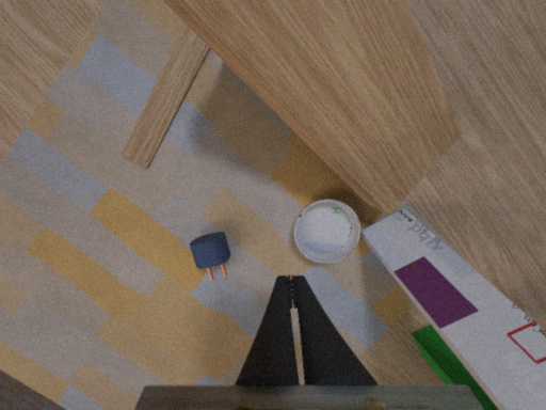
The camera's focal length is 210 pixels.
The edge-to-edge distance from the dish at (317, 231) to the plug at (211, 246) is 2.4 inches.
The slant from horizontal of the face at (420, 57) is 22 degrees.
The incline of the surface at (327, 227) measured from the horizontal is 0 degrees.
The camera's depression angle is 80 degrees.
